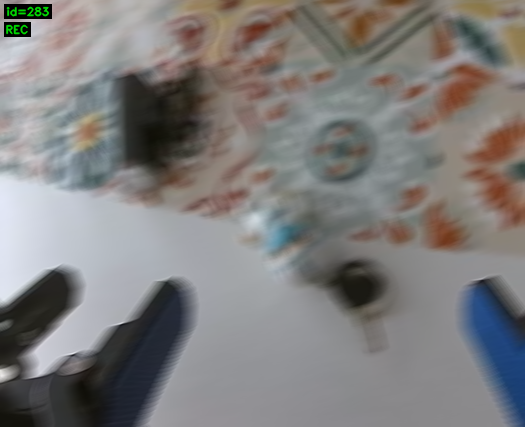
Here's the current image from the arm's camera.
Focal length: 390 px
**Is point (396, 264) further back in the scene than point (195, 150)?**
No

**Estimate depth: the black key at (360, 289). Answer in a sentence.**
I'd say 6.6 inches.

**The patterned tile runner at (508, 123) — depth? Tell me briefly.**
Approximately 6.3 inches.

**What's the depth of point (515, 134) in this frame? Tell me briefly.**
Depth: 6.2 inches.

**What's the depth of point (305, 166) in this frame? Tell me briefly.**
Depth: 7.7 inches.

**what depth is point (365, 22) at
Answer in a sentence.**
I'd estimate 7.8 inches.

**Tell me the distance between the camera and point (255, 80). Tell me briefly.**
Roughly 8.5 inches from the viewpoint.

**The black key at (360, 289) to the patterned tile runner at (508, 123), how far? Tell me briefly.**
Approximately 4.4 inches.

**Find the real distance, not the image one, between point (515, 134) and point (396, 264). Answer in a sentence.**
I get 3.5 inches.

